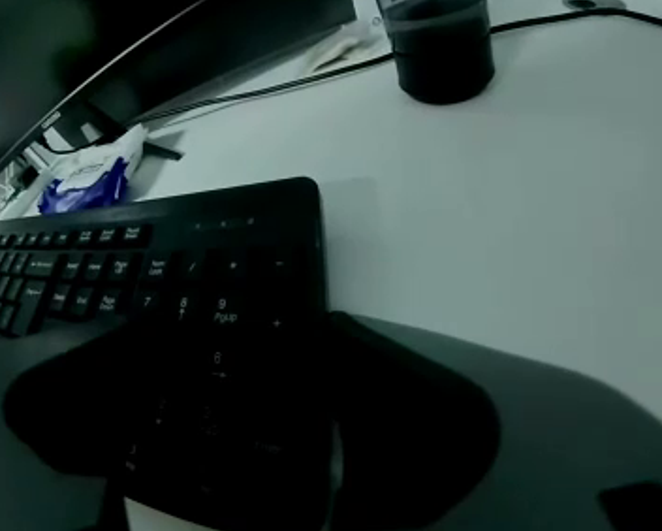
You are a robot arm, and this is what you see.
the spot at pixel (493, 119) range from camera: 15.7 centimetres
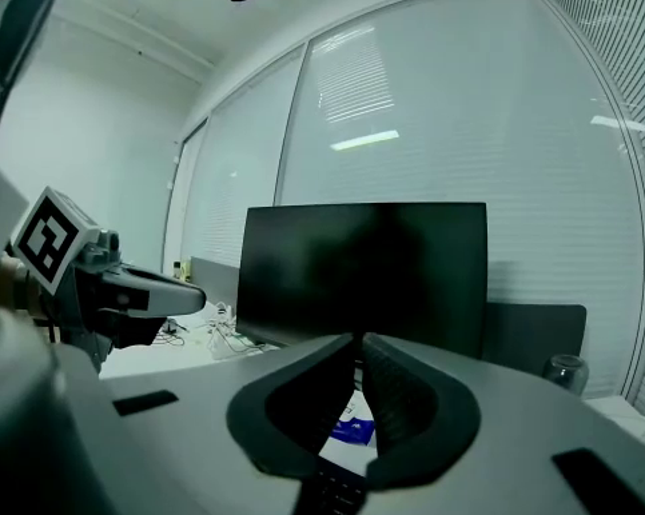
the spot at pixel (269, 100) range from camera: 108.3 centimetres
